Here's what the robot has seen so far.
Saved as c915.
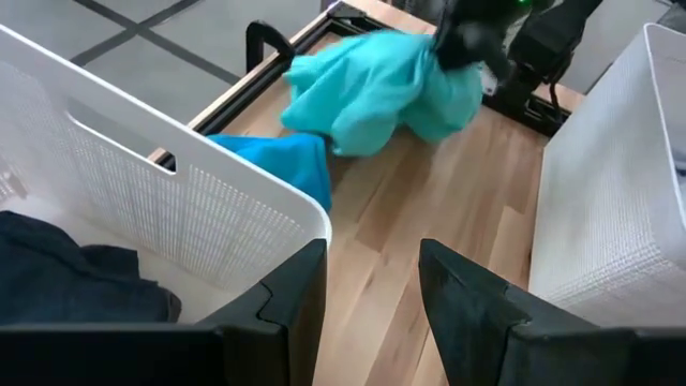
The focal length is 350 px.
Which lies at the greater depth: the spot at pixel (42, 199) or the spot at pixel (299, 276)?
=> the spot at pixel (42, 199)
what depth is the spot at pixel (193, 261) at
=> 33.2 cm
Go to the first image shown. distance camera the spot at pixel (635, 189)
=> 32.0 cm
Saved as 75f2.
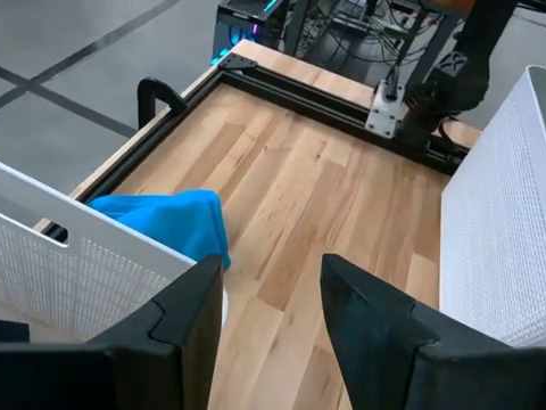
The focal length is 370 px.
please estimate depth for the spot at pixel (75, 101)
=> 196.8 cm
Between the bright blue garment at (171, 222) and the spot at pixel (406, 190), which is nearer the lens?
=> the bright blue garment at (171, 222)
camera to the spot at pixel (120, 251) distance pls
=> 22.1 cm
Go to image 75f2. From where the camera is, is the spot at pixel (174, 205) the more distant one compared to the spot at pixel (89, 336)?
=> yes
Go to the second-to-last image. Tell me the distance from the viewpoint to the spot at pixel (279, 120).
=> 52.5 cm
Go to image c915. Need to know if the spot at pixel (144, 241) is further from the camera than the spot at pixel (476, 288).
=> yes
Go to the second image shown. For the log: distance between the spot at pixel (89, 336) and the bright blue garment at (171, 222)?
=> 14.7 cm
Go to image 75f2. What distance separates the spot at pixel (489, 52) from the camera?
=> 55.7 cm
